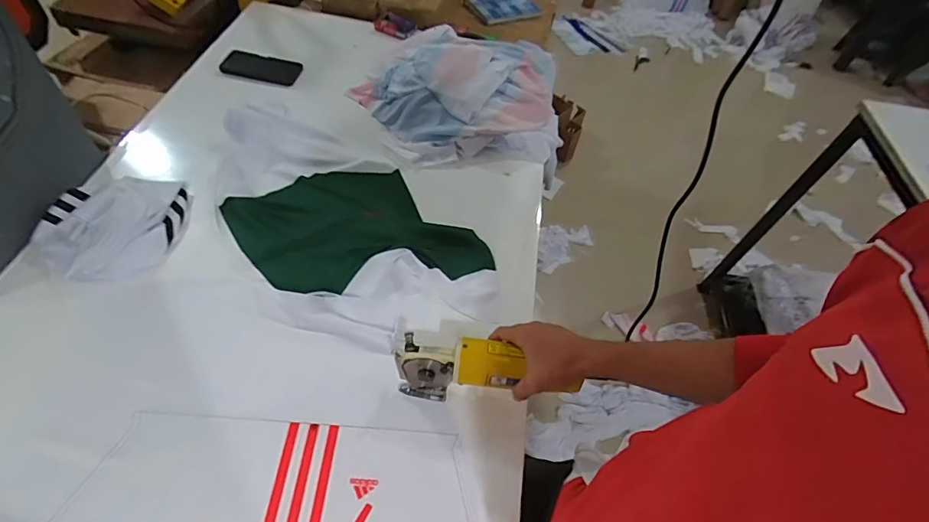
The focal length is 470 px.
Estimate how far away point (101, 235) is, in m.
0.704
